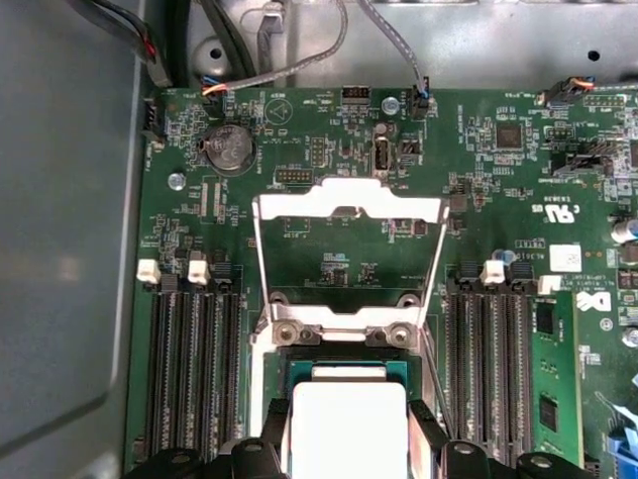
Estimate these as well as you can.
The estimated depth of the case wall located at (68, 250) from the camera is 13.4 centimetres.
In this image, the depth of the cpu cover located at (349, 203) is roughly 12.3 centimetres.
From the viewpoint of this photo, point (92, 309) is 14.9 centimetres away.
Point (524, 348) and the case wall located at (68, 250) are 17.4 centimetres apart.
Point (45, 263) appears at a camera distance of 12.4 centimetres.
The camera sees point (524, 348) at a depth of 15.9 centimetres.
Point (504, 458) lies at roughly 15.6 centimetres from the camera.
